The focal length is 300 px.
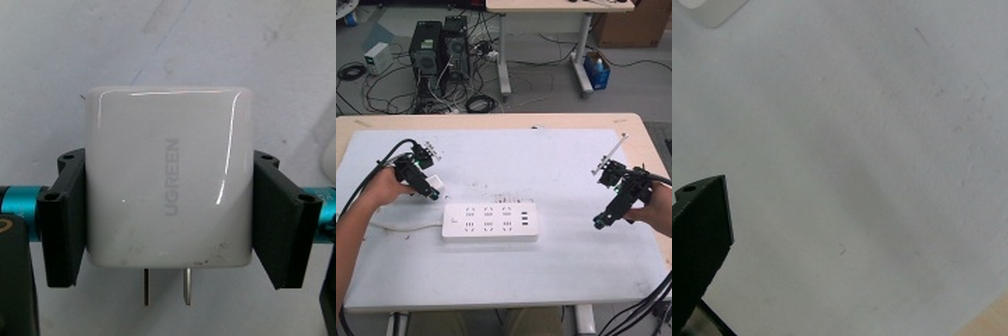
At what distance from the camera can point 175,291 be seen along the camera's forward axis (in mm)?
125

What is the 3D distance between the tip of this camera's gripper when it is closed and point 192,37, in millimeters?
65

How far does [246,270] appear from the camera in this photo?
0.128 metres

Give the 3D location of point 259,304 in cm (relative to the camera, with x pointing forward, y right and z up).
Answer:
(12.8, 3.7, -5.6)

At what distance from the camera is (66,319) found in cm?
12.0

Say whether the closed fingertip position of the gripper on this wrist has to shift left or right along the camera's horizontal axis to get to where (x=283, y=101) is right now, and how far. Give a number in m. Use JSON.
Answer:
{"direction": "right", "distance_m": 0.049}

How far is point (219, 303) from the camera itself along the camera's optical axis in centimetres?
12.7

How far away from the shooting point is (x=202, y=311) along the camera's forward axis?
12.6 centimetres

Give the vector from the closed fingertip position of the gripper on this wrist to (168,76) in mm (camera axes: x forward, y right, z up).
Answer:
(12, 2, 45)

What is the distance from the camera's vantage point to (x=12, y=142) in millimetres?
119

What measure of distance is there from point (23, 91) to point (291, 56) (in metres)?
0.112

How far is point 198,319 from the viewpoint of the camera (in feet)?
0.412

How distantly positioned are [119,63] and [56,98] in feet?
0.098

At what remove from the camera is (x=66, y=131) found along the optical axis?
121 millimetres

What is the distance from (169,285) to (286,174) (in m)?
0.066

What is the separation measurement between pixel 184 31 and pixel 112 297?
113mm

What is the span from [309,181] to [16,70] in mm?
130

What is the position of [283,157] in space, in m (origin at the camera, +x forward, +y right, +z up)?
(0.131, 0.047, 0.004)

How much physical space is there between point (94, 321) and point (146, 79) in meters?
0.101

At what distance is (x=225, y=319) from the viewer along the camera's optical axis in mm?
127

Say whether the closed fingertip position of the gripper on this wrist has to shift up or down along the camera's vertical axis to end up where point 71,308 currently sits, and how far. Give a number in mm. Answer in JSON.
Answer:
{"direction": "down", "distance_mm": 50}

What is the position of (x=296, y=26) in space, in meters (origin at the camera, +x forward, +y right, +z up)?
(0.132, 0.053, 0.059)
